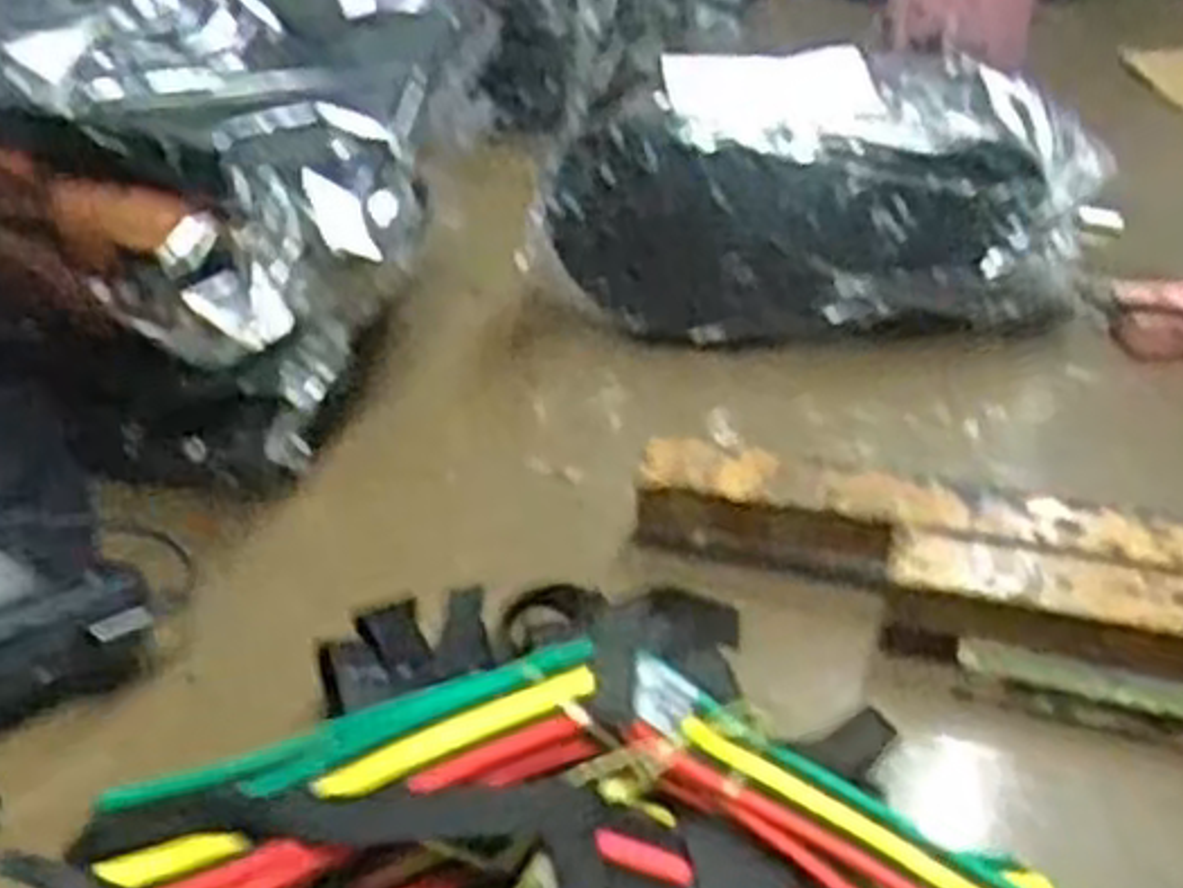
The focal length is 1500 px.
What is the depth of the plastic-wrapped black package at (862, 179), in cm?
82.5
